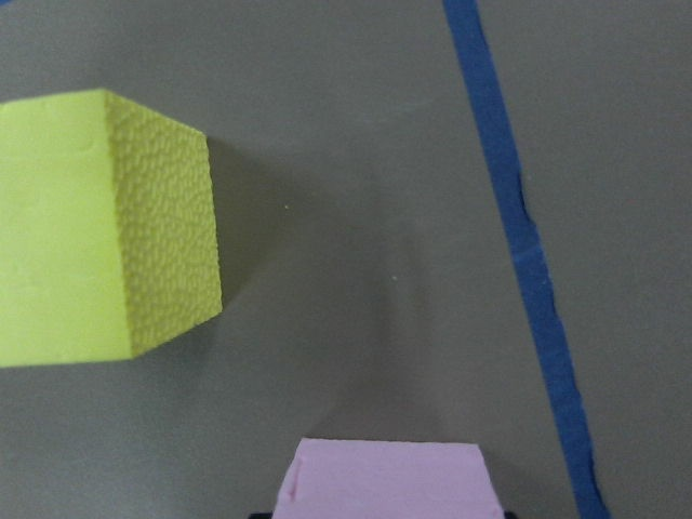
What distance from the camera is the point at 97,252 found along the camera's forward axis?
11.3 centimetres

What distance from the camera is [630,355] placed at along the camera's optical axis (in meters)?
0.161

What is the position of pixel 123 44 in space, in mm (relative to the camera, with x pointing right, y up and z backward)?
(-73, 72, -165)

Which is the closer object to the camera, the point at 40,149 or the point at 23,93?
the point at 40,149

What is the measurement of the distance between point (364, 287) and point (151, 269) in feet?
0.223

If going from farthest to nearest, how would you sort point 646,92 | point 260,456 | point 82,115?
point 260,456 → point 646,92 → point 82,115

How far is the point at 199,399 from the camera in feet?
0.579

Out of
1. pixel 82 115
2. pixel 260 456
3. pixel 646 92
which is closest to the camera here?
pixel 82 115

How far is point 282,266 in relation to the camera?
0.168 meters

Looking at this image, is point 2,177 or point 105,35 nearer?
point 2,177

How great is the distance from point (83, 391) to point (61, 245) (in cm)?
8.9

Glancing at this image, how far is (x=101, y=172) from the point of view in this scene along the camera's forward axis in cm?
11.1

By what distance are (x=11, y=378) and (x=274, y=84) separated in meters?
0.142

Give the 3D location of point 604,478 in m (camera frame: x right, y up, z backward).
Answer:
(0.086, -0.072, -0.165)

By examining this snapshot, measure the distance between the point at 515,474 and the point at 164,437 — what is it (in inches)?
4.82

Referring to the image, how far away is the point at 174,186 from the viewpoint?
143 millimetres

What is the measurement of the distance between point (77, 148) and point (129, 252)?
0.025 m

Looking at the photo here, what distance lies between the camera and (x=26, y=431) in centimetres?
18.4

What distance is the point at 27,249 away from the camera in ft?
0.372

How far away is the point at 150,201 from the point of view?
5.10 inches

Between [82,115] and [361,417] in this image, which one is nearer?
[82,115]

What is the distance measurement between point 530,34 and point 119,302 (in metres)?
0.139

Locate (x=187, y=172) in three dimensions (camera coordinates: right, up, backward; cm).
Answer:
(-4.8, 2.7, -15.2)
